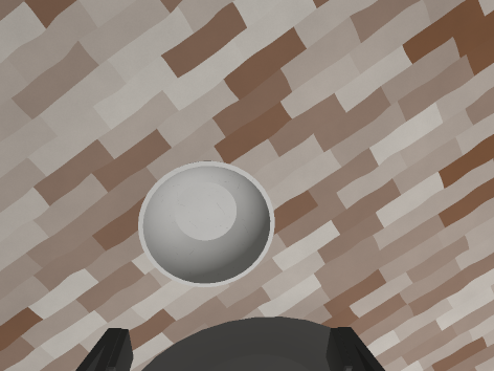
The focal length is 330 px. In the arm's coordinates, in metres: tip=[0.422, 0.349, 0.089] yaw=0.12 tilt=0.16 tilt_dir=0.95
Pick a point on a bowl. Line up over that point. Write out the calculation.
Bowl: at (206, 223)
Spot straight below the gripper: (209, 210)
Offset right in the picture ≈ -0.002 m
Offset up in the picture ≈ -0.011 m
Picture right, in the arm's axes = (cos(yaw), sin(yaw)) = (cos(0.12), sin(0.12)) = (0.993, 0.120)
Picture up, in the arm's axes = (-sin(yaw), cos(yaw)) = (-0.120, 0.993)
Move = offset right · picture right + offset up · picture up = -0.002 · (0.993, 0.120) + (-0.011) · (-0.120, 0.993) = (-0.001, -0.011) m
Target = tip + move = (0.422, 0.349) + (-0.001, -0.011) = (0.421, 0.338) m
Length of the move = √((-0.001)² + (-0.011)²) = 0.011 m
Already lined up (within 0.02 m)? 0.011 < 0.02, so yes
